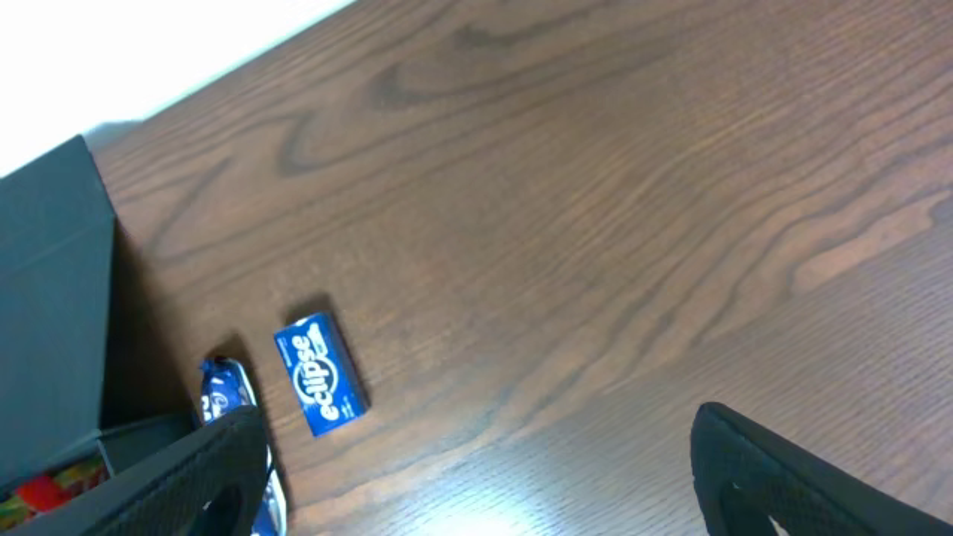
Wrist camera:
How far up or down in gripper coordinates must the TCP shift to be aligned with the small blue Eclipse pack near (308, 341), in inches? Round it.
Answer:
down: 5 in
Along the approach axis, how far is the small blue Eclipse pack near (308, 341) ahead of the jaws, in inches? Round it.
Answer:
8 in
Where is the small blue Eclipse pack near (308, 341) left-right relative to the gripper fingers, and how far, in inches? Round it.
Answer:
left: 4 in
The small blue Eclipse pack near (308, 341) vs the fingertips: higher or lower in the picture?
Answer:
higher
